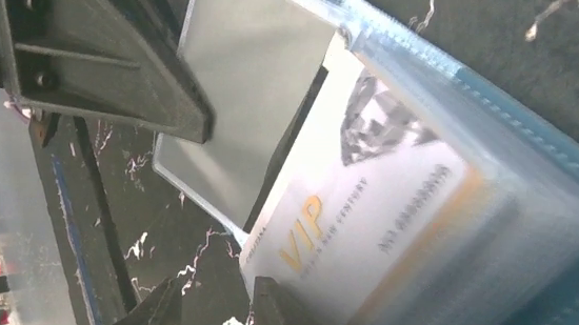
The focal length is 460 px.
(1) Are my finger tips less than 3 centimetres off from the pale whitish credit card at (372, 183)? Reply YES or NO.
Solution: NO
